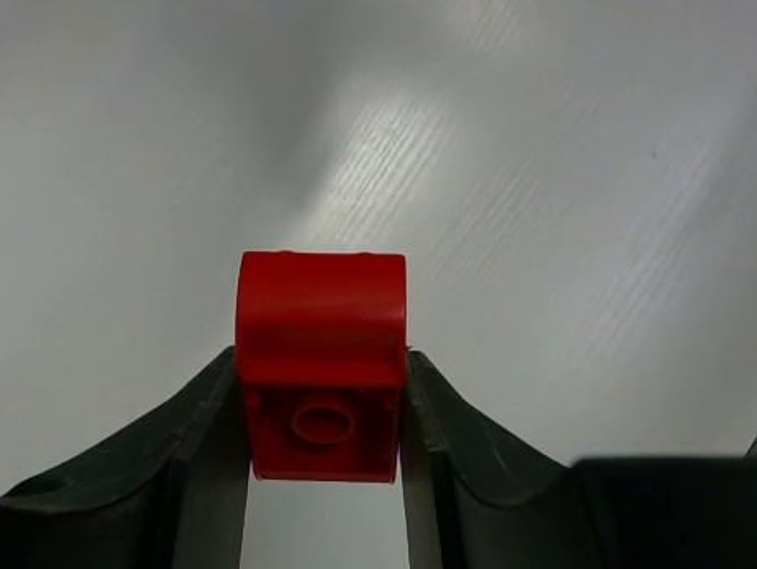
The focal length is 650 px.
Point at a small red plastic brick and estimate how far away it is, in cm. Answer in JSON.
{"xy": [319, 384], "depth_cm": 12.0}
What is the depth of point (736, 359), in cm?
33.2
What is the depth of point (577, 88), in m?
0.333
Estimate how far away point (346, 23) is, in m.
0.326
